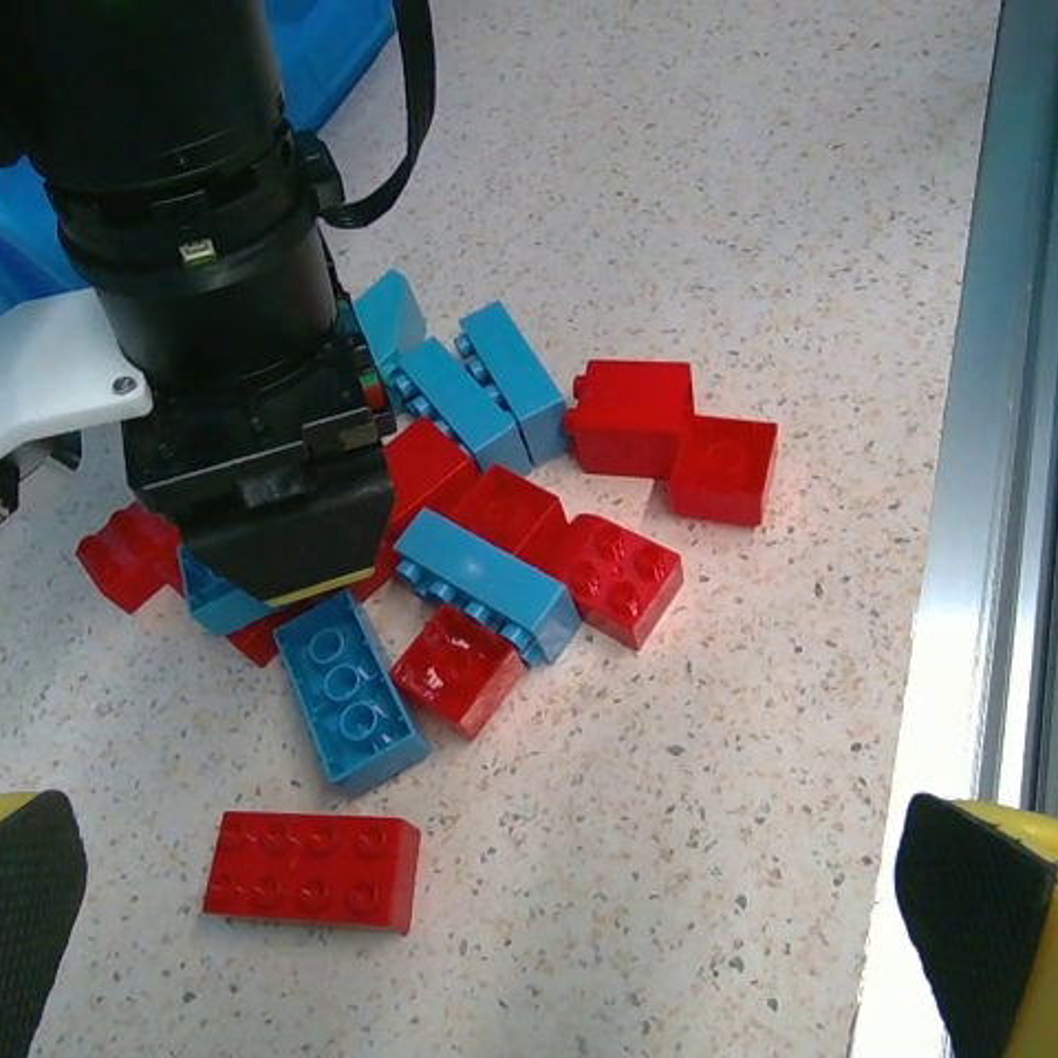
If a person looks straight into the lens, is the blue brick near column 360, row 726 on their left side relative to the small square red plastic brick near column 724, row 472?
No
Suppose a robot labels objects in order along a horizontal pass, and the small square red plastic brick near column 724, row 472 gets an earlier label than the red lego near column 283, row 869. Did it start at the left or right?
Right
